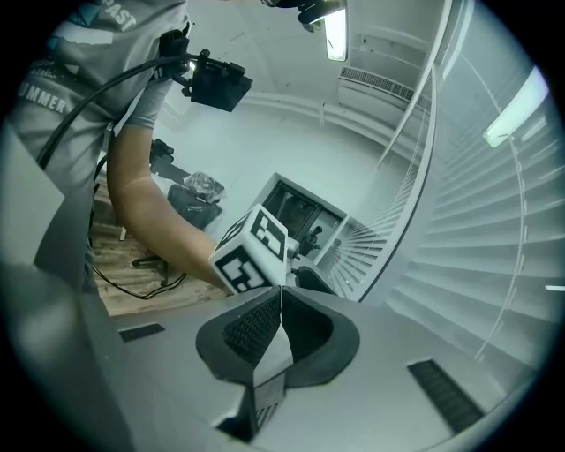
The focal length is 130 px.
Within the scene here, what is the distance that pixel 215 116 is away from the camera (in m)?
2.704

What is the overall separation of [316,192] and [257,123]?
1891 mm

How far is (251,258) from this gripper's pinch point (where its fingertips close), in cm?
3.3

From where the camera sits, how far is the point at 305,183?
186.7 centimetres

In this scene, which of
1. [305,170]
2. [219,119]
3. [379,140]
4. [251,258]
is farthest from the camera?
[219,119]

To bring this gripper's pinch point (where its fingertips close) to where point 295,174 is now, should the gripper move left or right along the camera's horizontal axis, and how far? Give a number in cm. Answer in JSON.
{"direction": "right", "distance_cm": 19.5}

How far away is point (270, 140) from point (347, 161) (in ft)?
4.390

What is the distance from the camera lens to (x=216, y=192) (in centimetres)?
110.3

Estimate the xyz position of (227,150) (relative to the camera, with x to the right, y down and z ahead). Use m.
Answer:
(-1.115, -1.420, 2.401)

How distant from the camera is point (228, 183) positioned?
2278 mm

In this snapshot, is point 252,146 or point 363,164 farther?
point 252,146

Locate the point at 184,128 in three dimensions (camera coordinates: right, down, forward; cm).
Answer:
(-305.6, -286.9, 307.9)

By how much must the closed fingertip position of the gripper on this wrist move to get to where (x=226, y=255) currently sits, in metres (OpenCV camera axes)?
(-0.051, -0.017, 0.023)

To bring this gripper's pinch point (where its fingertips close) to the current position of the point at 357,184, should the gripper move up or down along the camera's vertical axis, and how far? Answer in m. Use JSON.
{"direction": "up", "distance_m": 0.534}

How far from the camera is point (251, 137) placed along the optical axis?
7.480 ft

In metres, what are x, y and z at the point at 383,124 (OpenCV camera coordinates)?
(1.214, -1.158, 1.170)

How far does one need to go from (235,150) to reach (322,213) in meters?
2.006

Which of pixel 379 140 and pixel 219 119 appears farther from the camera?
pixel 219 119

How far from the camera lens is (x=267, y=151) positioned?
2126 millimetres

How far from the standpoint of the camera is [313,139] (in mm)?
1908

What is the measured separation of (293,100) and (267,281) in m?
2.451

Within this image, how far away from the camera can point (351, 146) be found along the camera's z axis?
1.697m

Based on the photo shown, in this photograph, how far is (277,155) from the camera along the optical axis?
2.061 metres

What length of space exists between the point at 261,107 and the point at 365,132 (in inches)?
86.83

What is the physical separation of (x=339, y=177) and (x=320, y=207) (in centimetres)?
52.0

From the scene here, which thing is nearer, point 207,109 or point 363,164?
point 363,164

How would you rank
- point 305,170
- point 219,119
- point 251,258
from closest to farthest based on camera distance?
point 251,258, point 305,170, point 219,119
